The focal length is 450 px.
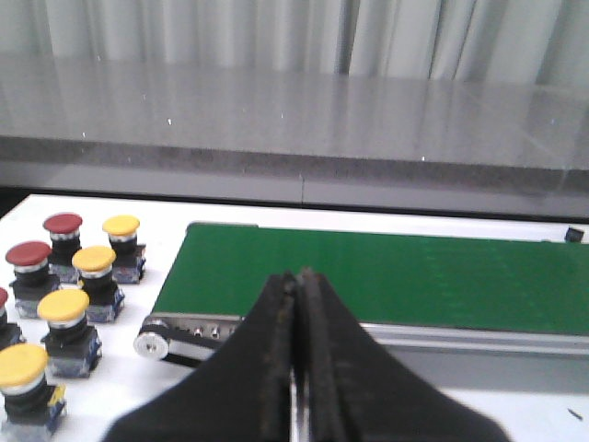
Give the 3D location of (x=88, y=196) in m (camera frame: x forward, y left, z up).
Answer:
(0.700, 0.319, 0.006)

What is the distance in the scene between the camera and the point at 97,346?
1.334 ft

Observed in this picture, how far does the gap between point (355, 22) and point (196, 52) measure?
42.1cm

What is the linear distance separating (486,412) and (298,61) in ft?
3.263

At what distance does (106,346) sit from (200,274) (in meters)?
0.112

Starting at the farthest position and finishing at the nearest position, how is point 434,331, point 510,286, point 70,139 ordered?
point 70,139 → point 510,286 → point 434,331

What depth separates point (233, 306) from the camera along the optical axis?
390mm

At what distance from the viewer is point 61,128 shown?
685 mm

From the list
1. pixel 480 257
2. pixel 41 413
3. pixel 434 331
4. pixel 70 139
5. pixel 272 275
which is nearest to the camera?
pixel 272 275

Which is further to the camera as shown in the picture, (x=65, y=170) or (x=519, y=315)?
(x=65, y=170)

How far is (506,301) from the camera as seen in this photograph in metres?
0.414

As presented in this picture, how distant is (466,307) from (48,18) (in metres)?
1.188

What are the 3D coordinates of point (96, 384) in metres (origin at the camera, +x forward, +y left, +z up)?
(0.391, 0.171, -0.158)

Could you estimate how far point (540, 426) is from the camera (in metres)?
0.378

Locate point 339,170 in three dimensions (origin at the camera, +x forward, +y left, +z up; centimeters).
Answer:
(66.3, -6.4, 4.4)

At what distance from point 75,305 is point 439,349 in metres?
0.309

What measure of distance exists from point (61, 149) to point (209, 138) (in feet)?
0.685

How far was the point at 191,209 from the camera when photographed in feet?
2.229

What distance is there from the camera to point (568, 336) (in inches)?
14.98

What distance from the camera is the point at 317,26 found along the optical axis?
45.82 inches

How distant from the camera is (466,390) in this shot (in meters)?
0.409

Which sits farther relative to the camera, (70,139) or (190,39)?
(190,39)
